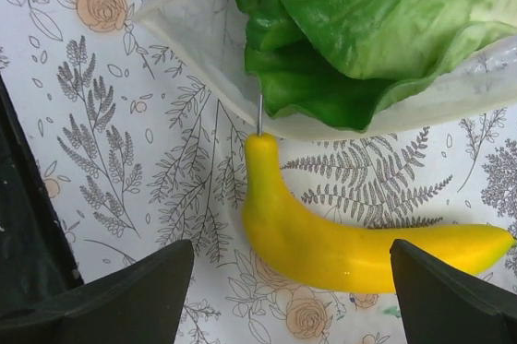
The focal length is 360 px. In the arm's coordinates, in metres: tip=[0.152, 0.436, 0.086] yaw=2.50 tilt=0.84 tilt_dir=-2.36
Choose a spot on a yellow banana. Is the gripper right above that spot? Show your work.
Yellow banana: pixel (318, 253)
Spot straight below the gripper: (280, 237)
Gap right in the picture ≈ 0.020 m
Gap up in the picture ≈ -0.008 m
Picture right, in the arm's axes = (cos(yaw), sin(yaw)) = (cos(2.50), sin(2.50)) = (-0.801, 0.598)
Picture up, in the arm's axes = (-sin(yaw), cos(yaw)) = (-0.598, -0.801)
Move = gap right · picture right + gap up · picture up = 0.020 · (-0.801, 0.598) + (-0.008) · (-0.598, -0.801) = (-0.011, 0.018) m
Target = tip + move = (0.152, 0.436) + (-0.011, 0.018) = (0.141, 0.454) m
Length of the move = √((-0.011)² + 0.018²) = 0.021 m
Lined up (within 0.02 m)? 0.021 ≥ 0.02, so no
